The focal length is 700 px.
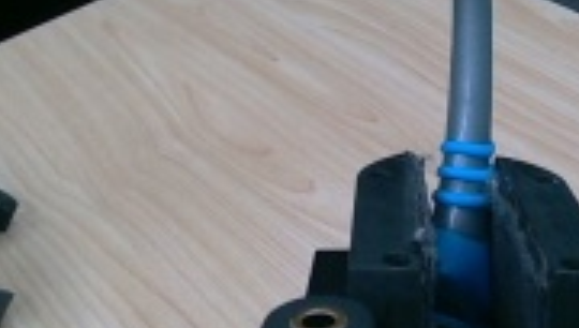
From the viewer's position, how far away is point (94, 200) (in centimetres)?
41.0

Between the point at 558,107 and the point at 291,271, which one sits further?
the point at 558,107

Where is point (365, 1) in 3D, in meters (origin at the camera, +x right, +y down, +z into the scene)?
(0.058, -0.120, 0.520)

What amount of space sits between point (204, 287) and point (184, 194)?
0.070 m

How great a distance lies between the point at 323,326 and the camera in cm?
7.5

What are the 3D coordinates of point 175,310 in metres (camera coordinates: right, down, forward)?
(-0.053, 0.070, 0.341)

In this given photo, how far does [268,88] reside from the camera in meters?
0.460

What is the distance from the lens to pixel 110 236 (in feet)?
1.271

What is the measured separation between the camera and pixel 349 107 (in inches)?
17.00

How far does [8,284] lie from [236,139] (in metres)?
0.144

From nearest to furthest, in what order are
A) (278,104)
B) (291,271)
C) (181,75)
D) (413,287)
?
(413,287) → (291,271) → (278,104) → (181,75)

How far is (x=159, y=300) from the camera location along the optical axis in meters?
0.347

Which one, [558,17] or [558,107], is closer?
[558,107]

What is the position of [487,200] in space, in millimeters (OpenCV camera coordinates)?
(28, 5, 96)

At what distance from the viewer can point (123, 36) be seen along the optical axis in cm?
53.6

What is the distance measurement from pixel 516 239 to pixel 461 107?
2.2 cm

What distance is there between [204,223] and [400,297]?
30.9 cm

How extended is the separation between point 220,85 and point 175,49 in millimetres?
61

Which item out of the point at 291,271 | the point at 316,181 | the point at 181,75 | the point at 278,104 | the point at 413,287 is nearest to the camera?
the point at 413,287

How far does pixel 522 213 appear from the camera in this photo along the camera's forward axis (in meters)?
0.087

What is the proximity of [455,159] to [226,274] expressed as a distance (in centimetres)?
26.7

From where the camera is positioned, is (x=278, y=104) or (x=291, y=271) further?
(x=278, y=104)

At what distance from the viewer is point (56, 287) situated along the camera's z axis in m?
0.366
